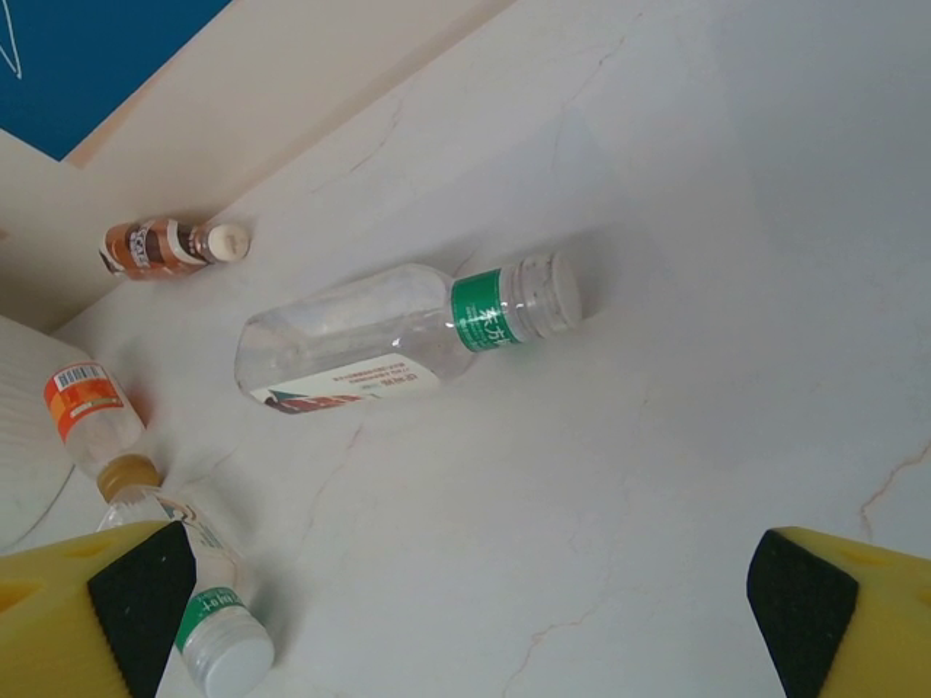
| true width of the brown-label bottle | 2.1in |
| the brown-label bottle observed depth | 20.7in |
